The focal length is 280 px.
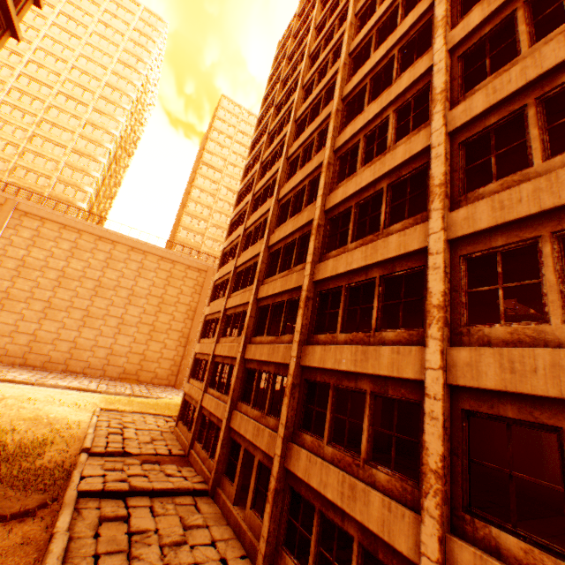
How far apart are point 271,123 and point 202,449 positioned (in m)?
24.3

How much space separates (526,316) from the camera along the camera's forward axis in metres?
10.9

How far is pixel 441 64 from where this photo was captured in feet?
26.0

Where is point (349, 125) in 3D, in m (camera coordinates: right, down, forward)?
(2.83, -6.64, 11.98)

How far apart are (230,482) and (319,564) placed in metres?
4.56

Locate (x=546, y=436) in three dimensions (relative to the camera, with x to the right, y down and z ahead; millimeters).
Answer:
(11736, 6838, 12539)

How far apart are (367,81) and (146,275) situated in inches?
1458

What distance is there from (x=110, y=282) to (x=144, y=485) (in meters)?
32.8

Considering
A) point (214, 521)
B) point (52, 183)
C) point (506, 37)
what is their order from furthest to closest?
point (52, 183) → point (214, 521) → point (506, 37)

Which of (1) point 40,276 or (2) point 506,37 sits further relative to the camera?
(1) point 40,276

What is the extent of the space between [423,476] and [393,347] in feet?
8.07

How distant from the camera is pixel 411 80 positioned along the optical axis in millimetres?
8992

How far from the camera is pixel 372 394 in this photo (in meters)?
6.85

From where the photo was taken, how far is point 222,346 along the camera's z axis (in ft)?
55.7

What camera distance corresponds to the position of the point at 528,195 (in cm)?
505

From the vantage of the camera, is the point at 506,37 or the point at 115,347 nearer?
the point at 506,37

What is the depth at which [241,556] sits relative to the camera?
8477 millimetres

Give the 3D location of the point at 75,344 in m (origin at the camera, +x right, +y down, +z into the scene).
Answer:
(-25.37, 7.63, 34.62)

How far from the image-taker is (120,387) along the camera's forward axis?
30.3 m

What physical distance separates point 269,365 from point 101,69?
66.1m

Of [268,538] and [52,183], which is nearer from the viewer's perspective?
[268,538]

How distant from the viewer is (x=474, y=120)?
6.64 metres

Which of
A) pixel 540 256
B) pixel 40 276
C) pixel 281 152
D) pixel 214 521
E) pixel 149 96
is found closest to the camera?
pixel 540 256
